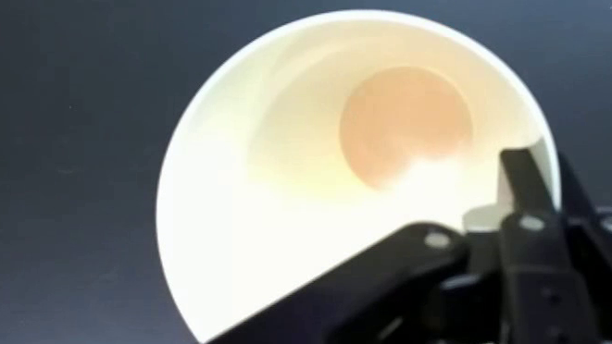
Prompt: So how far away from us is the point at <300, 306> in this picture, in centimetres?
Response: Looks like 10.4 cm.

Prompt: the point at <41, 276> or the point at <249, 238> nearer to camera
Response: The point at <249, 238> is the nearer one.

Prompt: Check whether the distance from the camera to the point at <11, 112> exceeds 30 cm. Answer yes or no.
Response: yes

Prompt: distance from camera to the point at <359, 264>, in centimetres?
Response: It's 11.4 cm away.

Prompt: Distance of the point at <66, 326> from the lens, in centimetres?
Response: Somewhere near 54.1 cm.

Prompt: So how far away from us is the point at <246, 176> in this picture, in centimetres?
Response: 21.2 cm from the camera.

